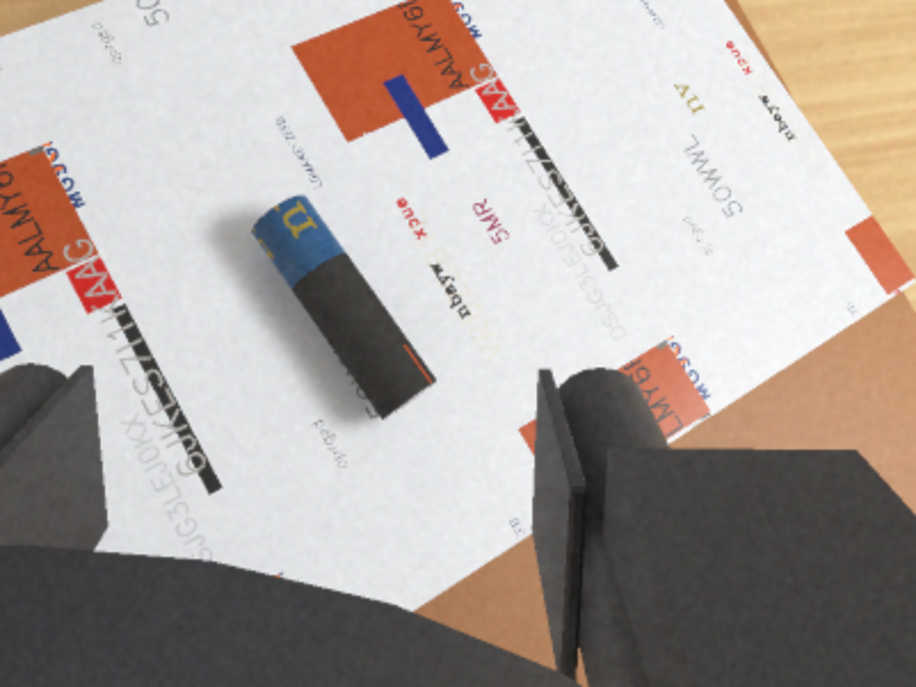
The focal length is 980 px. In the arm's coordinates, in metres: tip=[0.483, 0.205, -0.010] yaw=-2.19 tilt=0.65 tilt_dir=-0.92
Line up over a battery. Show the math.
Battery: pixel (343, 304)
Going straight down, the gripper lands at: (272, 505)
Gap right in the picture ≈ 0.012 m
Gap up in the picture ≈ 0.039 m
Picture right, in the arm's axes = (cos(yaw), sin(yaw)) = (cos(-2.19), sin(-2.19)) = (-0.580, -0.814)
Picture up, in the arm's axes = (-sin(yaw), cos(yaw)) = (0.814, -0.580)
Move = gap right × picture right + gap up × picture up = 0.012 × (-0.580, -0.814) + 0.039 × (0.814, -0.580) = (0.025, -0.032) m
Goal = tip + move = (0.483, 0.205) + (0.025, -0.032) = (0.508, 0.173) m
Distance to move = √(0.025² + (-0.032)²) = 0.041 m
Lined up before moving (within 0.02 m)? 0.041 ≥ 0.02, so no
